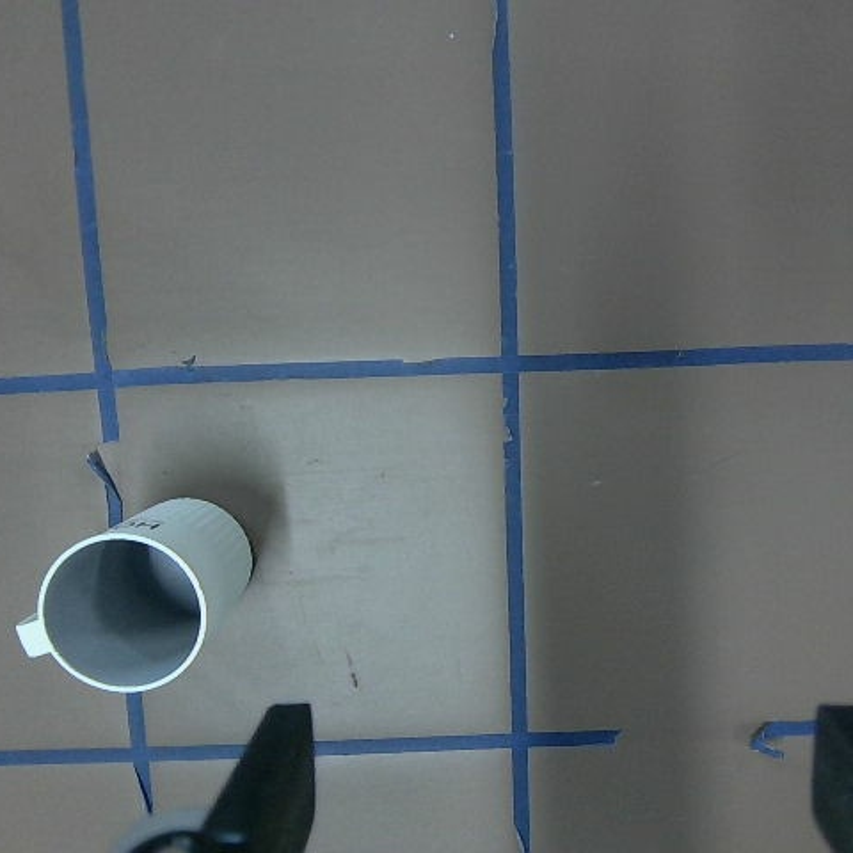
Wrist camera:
[request] If the camera had to face the cup at (123,613) squarely, which way would it rotate, right or left?
(a) right
(b) left
[reply] b
[request] Scanning the image from left to right, is the cup at (123,613) passed before the tape lines at (507,267)?
(a) yes
(b) no
[reply] a
